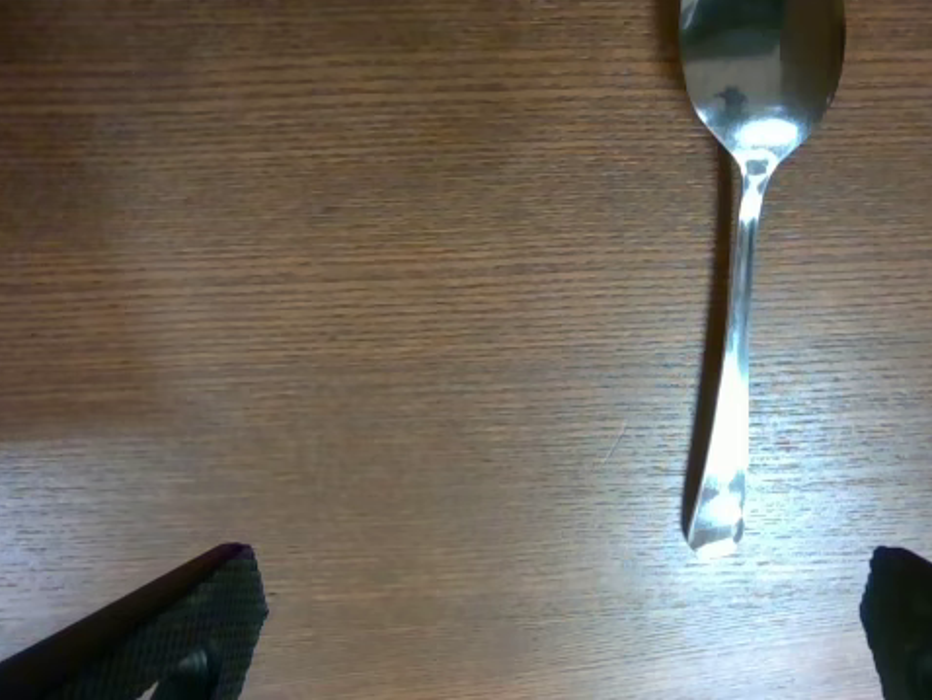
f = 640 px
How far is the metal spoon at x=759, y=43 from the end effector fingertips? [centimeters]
13.3

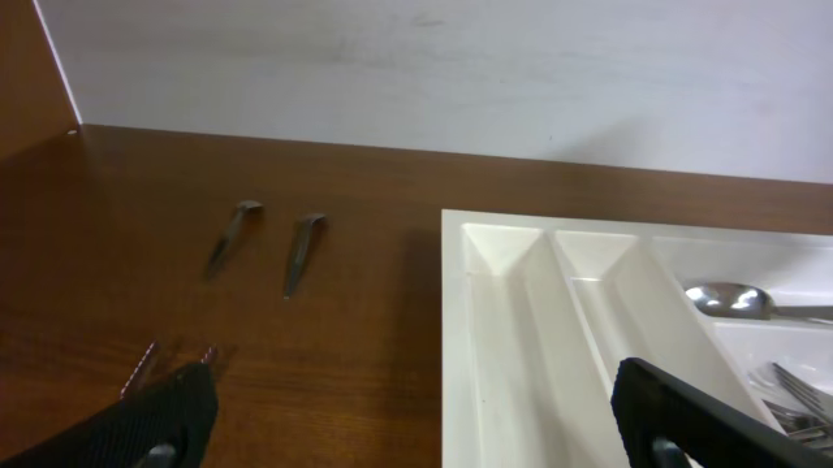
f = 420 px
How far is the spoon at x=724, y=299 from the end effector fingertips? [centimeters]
38.4

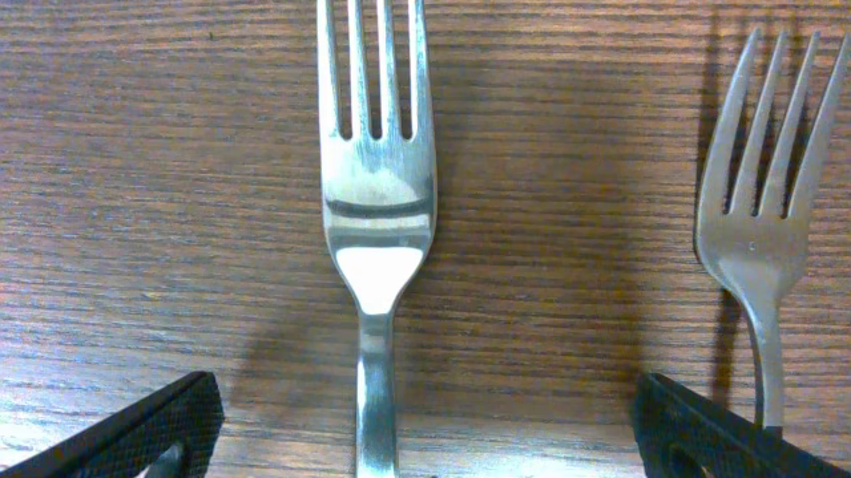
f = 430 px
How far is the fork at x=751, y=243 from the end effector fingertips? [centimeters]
8.3

